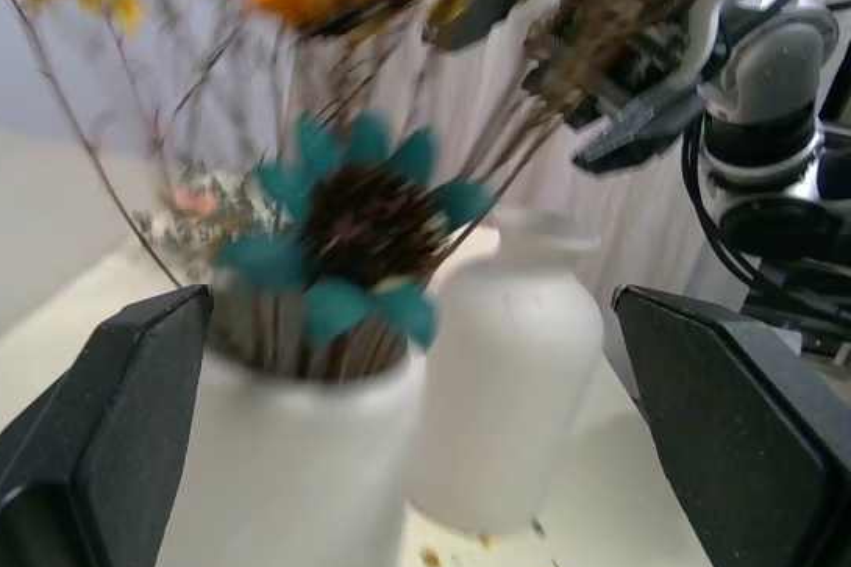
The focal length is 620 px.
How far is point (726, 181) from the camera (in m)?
0.346
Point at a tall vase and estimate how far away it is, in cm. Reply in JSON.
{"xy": [516, 353], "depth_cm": 24.2}
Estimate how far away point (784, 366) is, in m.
0.070
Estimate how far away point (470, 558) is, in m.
0.261
